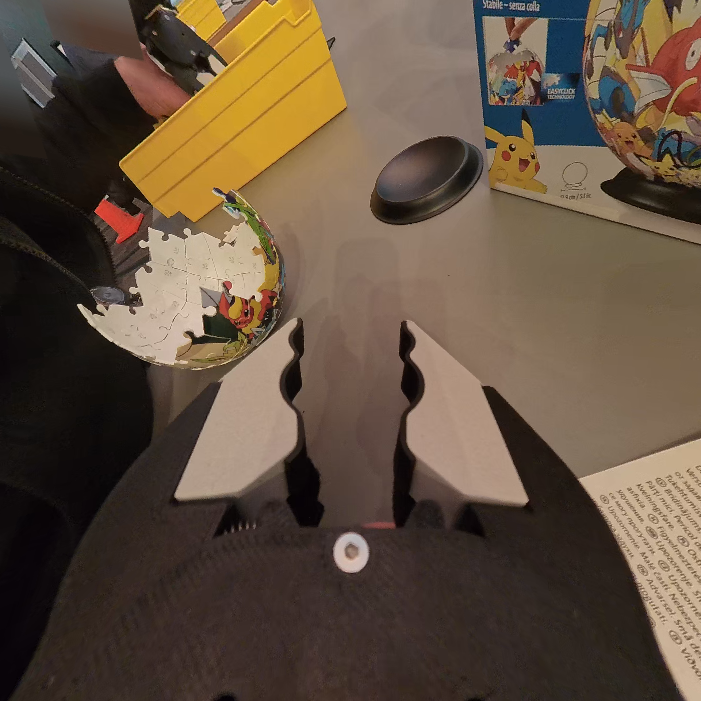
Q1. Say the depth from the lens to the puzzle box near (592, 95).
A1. The depth is 125 mm.

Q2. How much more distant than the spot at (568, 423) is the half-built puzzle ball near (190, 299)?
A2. The half-built puzzle ball near (190, 299) sits 126 mm further back.

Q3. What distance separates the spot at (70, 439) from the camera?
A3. Roughly 197 mm.

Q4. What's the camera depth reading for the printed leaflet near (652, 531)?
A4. It's roughly 102 mm from the lens.

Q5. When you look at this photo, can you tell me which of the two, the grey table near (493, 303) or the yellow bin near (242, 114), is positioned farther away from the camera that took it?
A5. Farther: the yellow bin

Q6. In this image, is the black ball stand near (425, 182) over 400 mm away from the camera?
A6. No

